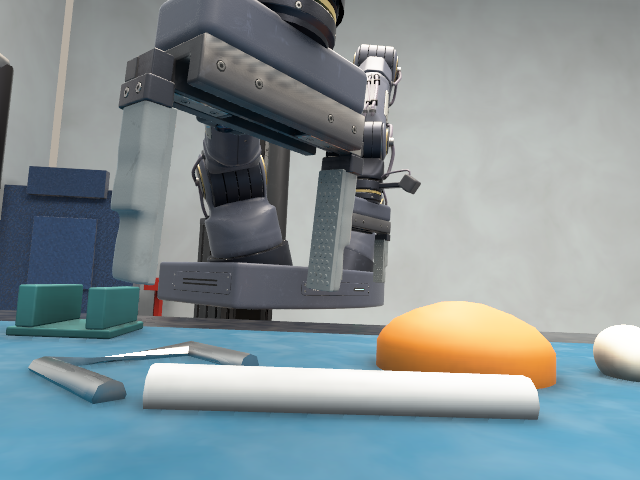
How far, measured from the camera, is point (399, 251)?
253.6cm

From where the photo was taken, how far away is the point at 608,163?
266.7cm

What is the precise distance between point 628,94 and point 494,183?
1.030 m

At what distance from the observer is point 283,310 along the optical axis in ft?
8.084

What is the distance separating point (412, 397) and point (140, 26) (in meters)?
2.896

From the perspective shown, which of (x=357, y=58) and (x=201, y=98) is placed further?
(x=357, y=58)

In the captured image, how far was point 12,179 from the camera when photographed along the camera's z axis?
6.413 feet

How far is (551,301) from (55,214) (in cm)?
259.7

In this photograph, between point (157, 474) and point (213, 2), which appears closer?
point (157, 474)

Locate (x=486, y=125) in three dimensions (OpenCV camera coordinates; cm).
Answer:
(98.7, -67.9, 263.9)

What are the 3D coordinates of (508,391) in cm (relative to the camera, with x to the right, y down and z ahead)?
(8.8, 7.1, 20.8)

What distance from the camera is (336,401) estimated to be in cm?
20.0

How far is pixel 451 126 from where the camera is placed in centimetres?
262.5

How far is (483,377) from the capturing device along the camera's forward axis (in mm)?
213

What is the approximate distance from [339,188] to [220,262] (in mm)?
567

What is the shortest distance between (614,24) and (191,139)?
8.765 ft

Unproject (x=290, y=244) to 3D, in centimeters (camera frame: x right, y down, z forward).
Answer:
(-16.6, 2.5, 250.0)

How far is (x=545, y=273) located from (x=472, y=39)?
1.459m

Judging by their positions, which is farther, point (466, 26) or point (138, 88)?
point (466, 26)

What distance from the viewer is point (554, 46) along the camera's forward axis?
106.84 inches

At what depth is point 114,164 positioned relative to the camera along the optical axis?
2477 mm

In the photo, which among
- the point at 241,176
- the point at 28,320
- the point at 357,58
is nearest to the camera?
the point at 28,320

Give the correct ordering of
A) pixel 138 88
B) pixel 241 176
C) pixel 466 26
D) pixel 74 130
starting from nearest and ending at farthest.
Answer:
pixel 138 88 < pixel 241 176 < pixel 74 130 < pixel 466 26
